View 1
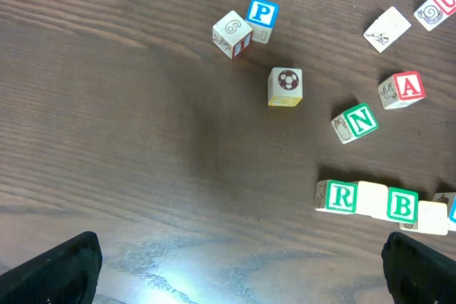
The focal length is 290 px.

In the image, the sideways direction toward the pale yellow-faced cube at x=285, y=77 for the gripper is right.
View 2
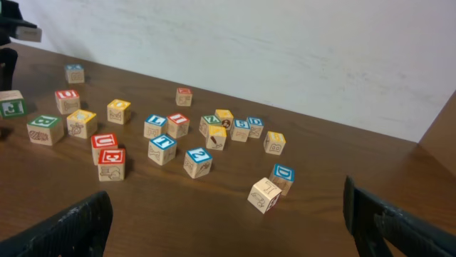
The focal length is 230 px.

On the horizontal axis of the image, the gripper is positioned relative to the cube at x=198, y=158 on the right.
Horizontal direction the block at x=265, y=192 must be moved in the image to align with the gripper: left.
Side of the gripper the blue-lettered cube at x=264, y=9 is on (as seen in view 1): right
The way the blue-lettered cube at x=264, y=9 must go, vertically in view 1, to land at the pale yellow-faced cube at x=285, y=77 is down.
